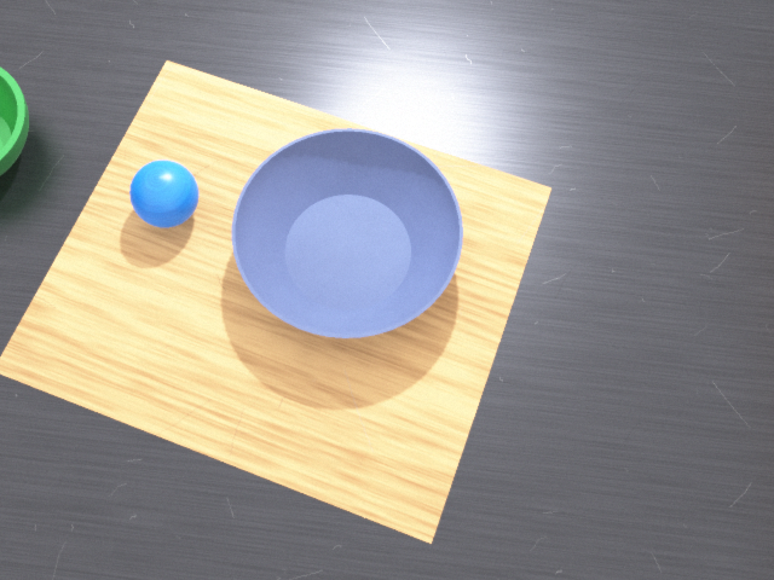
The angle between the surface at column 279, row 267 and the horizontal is 43°.
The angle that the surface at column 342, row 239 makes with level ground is 0°.
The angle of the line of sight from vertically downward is 21°.
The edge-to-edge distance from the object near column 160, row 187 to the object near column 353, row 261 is 2.9 centimeters.
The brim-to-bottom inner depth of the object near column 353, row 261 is 3.2 centimeters.
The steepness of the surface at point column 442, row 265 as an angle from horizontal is 54°.
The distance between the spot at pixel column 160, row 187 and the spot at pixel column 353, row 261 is 11.9 centimeters.
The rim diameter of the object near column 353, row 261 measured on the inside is 12.6 centimeters.
